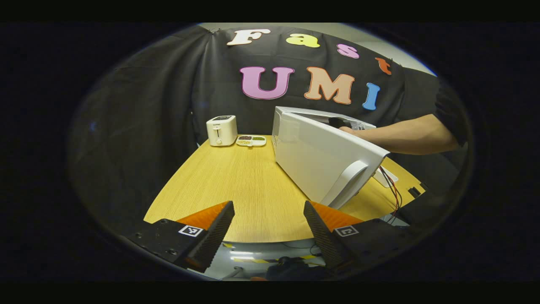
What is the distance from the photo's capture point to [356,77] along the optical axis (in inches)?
25.00

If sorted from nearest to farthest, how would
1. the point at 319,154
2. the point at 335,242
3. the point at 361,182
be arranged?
the point at 335,242 → the point at 361,182 → the point at 319,154

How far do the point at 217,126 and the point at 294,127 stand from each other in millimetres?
388

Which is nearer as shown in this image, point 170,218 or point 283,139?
point 170,218

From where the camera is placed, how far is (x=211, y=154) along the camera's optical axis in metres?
0.574

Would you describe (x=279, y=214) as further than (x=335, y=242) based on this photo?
Yes

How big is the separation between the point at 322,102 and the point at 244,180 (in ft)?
2.281

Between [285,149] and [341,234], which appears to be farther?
[285,149]

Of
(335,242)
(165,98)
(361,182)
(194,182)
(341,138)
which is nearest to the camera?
(335,242)

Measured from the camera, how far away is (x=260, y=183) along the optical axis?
0.415 m

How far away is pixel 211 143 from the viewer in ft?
2.108

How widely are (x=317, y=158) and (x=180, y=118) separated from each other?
801 mm

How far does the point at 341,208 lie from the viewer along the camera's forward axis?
1.020 ft

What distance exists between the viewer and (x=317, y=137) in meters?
0.280

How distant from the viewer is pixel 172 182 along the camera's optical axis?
35.5 centimetres

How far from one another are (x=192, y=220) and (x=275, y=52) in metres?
0.883

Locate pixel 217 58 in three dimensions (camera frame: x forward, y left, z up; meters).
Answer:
(0.563, 0.314, 0.651)

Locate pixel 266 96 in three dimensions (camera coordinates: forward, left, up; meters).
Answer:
(0.728, 0.021, 0.384)

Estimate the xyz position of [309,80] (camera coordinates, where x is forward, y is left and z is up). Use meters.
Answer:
(0.664, -0.233, 0.497)

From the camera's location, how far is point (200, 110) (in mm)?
739

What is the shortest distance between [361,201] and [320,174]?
0.214m

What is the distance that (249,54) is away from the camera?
1.876 ft

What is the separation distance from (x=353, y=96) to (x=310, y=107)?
34.3cm
